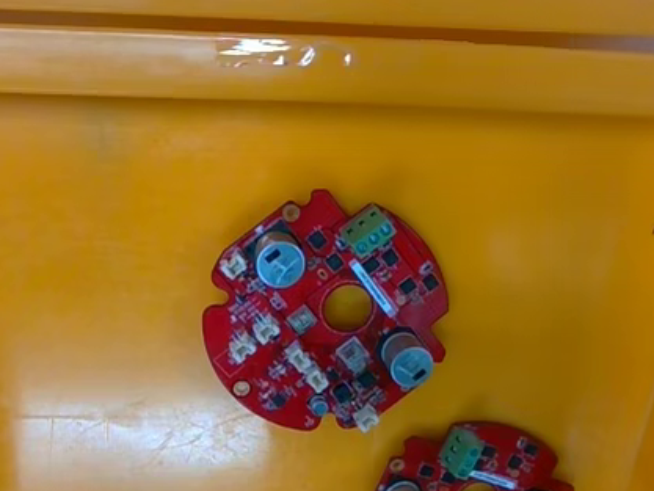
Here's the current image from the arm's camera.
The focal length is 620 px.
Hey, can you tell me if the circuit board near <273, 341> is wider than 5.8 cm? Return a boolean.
true
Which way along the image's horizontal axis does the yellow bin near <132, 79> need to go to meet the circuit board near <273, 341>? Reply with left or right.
right
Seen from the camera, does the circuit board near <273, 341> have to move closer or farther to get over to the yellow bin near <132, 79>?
closer
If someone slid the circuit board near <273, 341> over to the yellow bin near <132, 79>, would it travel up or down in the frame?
up
